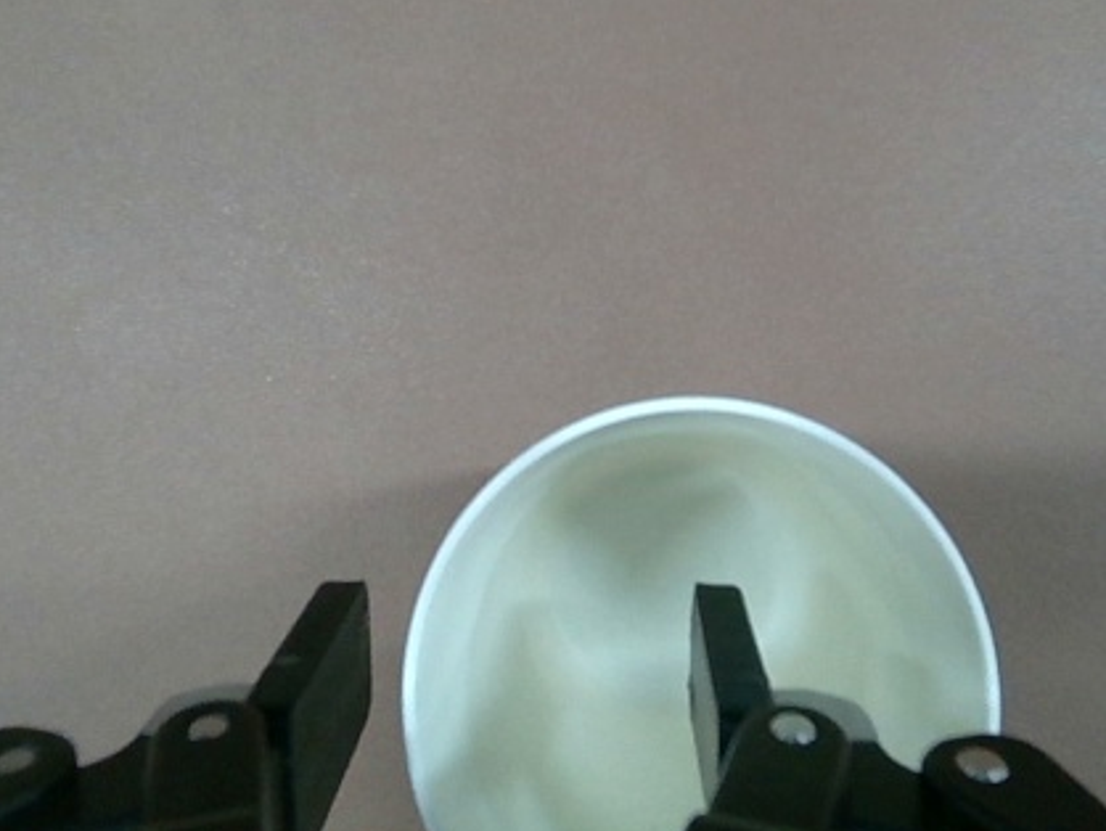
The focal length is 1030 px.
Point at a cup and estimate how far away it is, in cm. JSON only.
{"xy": [543, 686], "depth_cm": 19.5}
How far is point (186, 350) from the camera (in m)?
0.219
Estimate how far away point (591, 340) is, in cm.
21.8
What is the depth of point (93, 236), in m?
0.222
